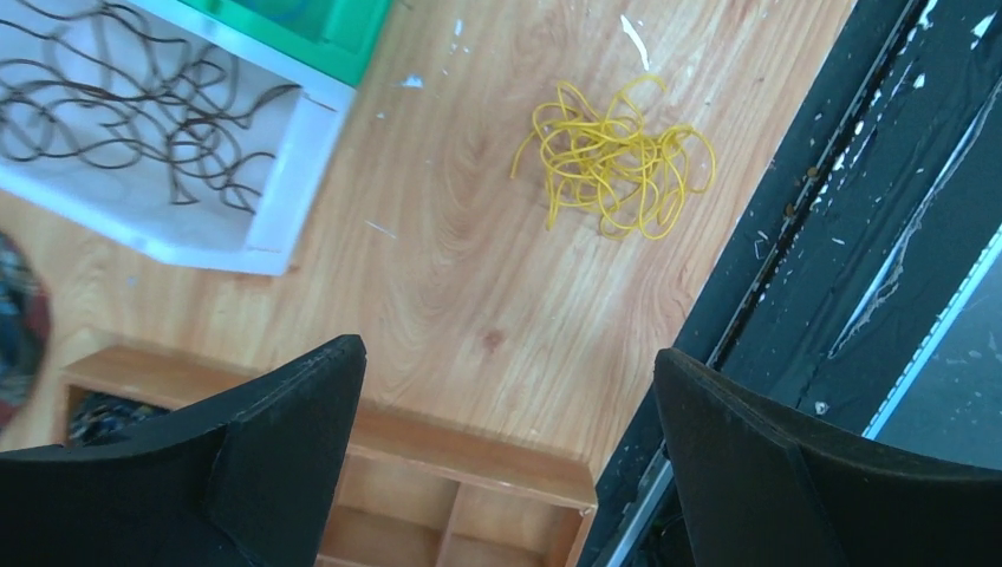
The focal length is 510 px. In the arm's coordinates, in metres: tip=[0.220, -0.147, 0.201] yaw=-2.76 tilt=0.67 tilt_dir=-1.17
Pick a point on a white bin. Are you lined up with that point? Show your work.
White bin: at (109, 186)
Going straight down, the gripper lands at: (518, 256)
Offset right in the image ~ -0.229 m
Offset up in the image ~ 0.044 m
Image right, in the arm's axes = (cos(yaw), sin(yaw)) = (cos(-2.76), sin(-2.76)) = (-0.928, -0.372)
Image up, in the arm's axes = (-sin(yaw), cos(yaw)) = (0.372, -0.928)
Move = offset right * image right + offset up * image up = -0.229 * (-0.928, -0.372) + 0.044 * (0.372, -0.928) = (0.229, 0.044) m
Target = tip + move = (0.220, -0.147) + (0.229, 0.044) = (0.449, -0.103) m
Length of the move = sqrt(0.229**2 + 0.044**2) = 0.233 m
Lined up (within 0.02 m)? 0.233 >= 0.02, so no
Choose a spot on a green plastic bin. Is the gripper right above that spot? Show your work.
Green plastic bin: at (321, 30)
Going straight down, the gripper lands at: (518, 256)
Offset right in the image ~ -0.106 m
Offset up in the image ~ 0.128 m
Image right, in the arm's axes = (cos(yaw), sin(yaw)) = (cos(-2.76), sin(-2.76)) = (-0.928, -0.372)
Image up, in the arm's axes = (-sin(yaw), cos(yaw)) = (0.372, -0.928)
Move = offset right * image right + offset up * image up = -0.106 * (-0.928, -0.372) + 0.128 * (0.372, -0.928) = (0.146, -0.079) m
Target = tip + move = (0.220, -0.147) + (0.146, -0.079) = (0.366, -0.226) m
Length of the move = sqrt(0.146**2 + (-0.079)**2) = 0.166 m
Lined up (within 0.02 m)? 0.166 >= 0.02, so no
